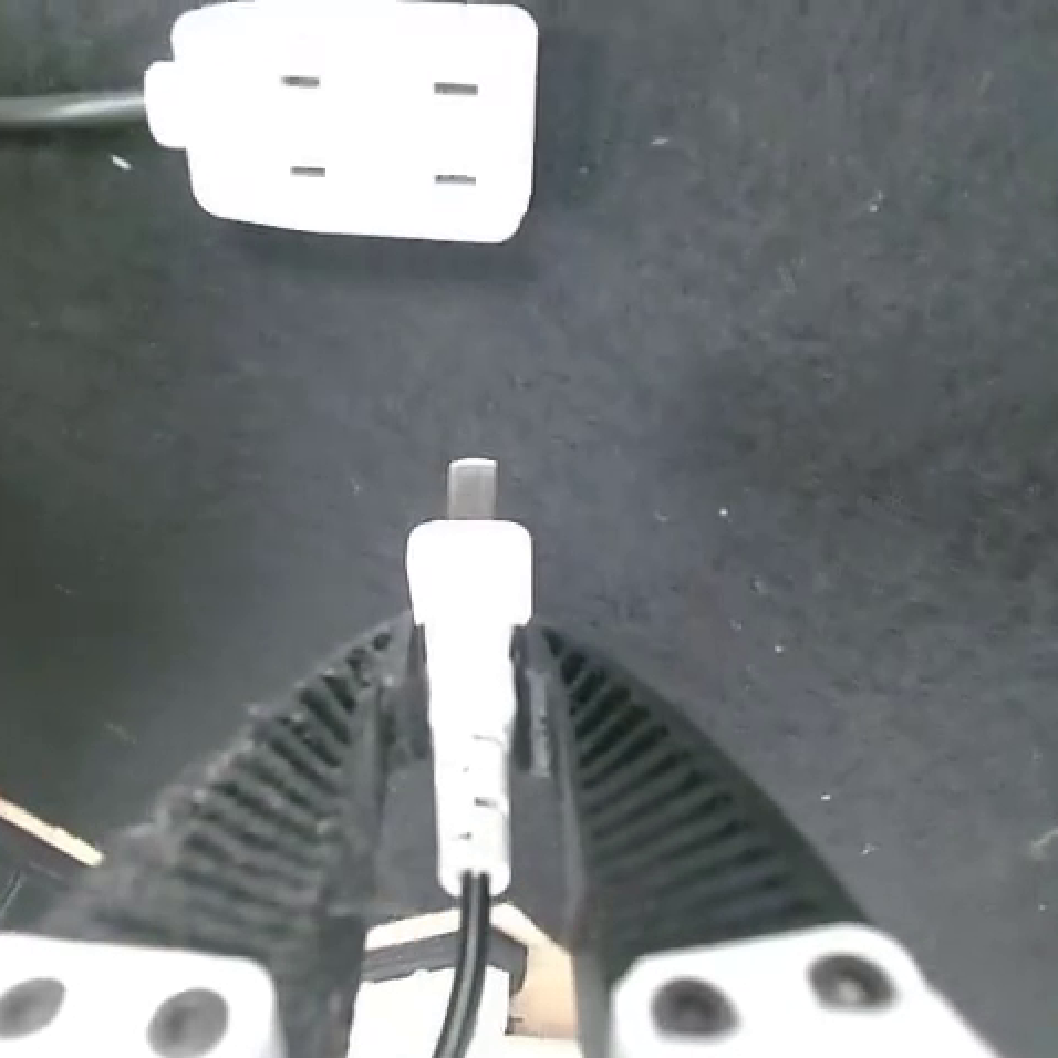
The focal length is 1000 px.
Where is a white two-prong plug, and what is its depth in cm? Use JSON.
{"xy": [465, 589], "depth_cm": 12.5}
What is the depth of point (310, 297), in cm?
16.9
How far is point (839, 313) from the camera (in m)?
0.17
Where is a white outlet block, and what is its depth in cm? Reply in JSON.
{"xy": [350, 144], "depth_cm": 13.7}
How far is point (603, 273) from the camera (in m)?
0.16
